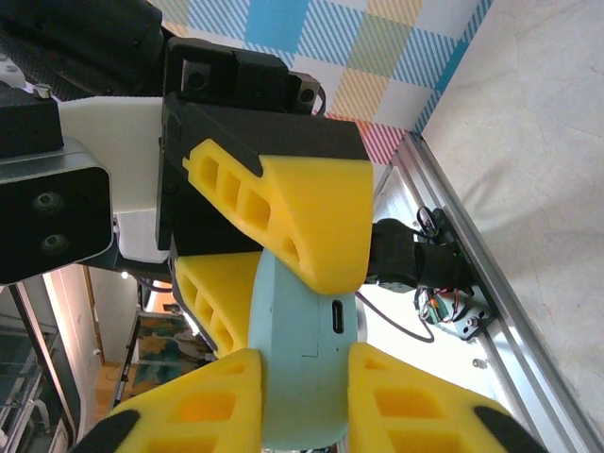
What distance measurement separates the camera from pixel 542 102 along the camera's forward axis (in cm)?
42.1

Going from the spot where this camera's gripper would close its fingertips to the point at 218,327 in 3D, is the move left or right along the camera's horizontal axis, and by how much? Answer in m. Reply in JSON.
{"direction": "left", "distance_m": 0.030}

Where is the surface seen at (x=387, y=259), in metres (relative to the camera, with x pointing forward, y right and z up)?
(0.459, 0.111, -0.039)

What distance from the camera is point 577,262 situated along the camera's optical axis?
35.5 centimetres

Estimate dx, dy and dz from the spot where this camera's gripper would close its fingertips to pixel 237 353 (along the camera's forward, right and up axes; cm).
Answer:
(-0.8, -1.5, 0.6)

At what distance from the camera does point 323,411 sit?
0.279 ft

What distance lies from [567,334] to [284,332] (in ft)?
1.25

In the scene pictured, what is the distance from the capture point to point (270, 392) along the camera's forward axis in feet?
0.27

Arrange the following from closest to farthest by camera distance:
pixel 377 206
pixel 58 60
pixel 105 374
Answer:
pixel 58 60, pixel 377 206, pixel 105 374

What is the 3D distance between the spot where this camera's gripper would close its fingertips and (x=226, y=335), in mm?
49

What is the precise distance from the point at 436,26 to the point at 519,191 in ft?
1.09

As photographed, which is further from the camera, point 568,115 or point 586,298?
point 568,115

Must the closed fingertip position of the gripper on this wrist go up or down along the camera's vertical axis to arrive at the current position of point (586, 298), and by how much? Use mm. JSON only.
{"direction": "down", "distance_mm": 31}

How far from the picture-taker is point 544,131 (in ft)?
1.35

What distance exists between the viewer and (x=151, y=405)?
2.56 inches

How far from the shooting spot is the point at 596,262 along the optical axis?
0.34 meters

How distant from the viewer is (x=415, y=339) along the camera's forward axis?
595 mm

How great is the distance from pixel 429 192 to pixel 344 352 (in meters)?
0.57

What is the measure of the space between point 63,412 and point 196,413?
228.68 inches

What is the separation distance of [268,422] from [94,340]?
594.6 centimetres

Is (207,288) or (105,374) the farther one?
(105,374)

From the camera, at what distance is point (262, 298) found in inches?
3.89

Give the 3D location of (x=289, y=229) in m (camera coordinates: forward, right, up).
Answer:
(0.093, -0.002, -0.001)

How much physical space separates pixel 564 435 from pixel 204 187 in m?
0.41

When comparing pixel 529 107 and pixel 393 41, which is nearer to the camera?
pixel 529 107

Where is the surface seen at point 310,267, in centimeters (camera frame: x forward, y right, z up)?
(9.1, 0.3, -1.0)

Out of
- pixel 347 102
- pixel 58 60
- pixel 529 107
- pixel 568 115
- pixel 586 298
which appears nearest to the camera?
pixel 58 60
